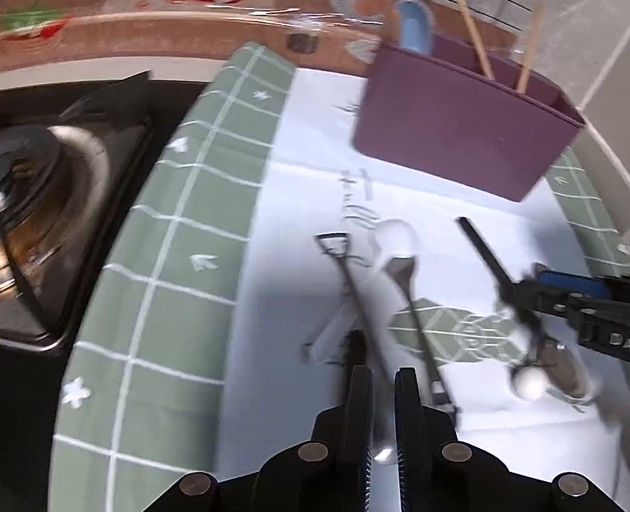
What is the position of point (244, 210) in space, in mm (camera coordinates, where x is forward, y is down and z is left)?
(253, -30, 48)

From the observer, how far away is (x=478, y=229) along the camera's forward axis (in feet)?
0.96

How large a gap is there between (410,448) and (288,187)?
0.23 m

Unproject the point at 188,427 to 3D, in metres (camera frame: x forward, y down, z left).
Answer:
(0.162, 0.080, 0.063)

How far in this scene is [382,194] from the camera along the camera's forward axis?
0.959 feet

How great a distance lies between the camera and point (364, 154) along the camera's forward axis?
319 mm

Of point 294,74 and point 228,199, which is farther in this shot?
point 294,74

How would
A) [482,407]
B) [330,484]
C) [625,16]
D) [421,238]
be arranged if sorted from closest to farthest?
1. [330,484]
2. [482,407]
3. [421,238]
4. [625,16]

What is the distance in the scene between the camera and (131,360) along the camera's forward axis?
169mm

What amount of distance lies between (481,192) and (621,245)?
0.19 m

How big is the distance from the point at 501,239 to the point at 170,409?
273mm

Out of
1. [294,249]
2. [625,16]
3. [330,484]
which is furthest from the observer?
[625,16]

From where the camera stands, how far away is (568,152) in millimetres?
410

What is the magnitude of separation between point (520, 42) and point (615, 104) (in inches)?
6.05

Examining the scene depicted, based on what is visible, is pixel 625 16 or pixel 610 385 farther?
pixel 625 16

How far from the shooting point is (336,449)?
0.08 m

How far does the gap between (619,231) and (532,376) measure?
27.4cm

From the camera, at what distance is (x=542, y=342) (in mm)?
228

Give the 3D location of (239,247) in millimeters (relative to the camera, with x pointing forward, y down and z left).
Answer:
(235, -5, 47)

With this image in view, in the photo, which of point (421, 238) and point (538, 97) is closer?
point (421, 238)

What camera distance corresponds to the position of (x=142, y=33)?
14.20 inches

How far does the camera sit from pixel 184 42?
0.38m

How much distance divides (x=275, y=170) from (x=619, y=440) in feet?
1.09
